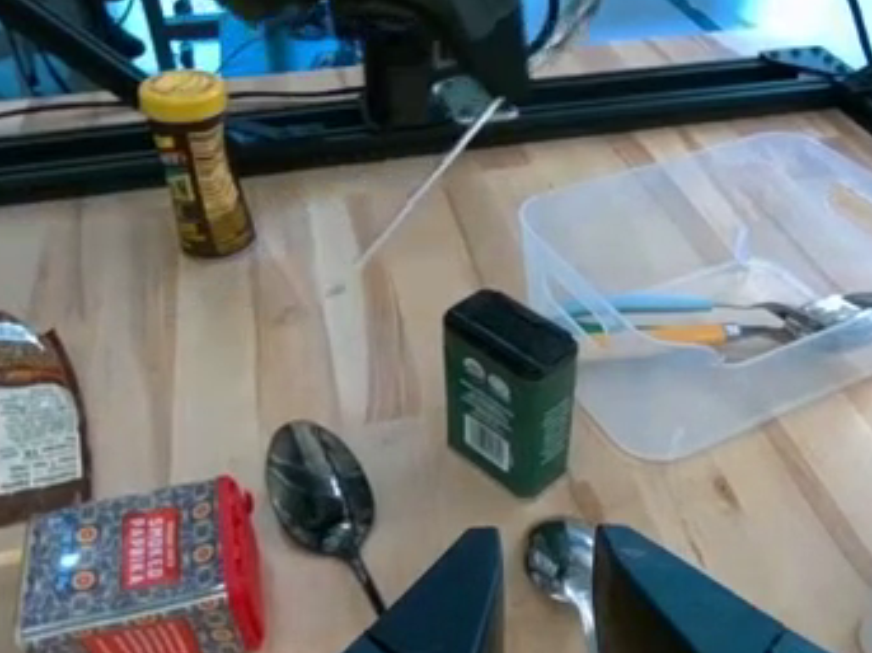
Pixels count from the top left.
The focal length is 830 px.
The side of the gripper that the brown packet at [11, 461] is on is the left.
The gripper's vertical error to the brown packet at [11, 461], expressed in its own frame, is 9.8 centimetres down.
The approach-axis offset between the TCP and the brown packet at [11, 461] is 27.1 centimetres.
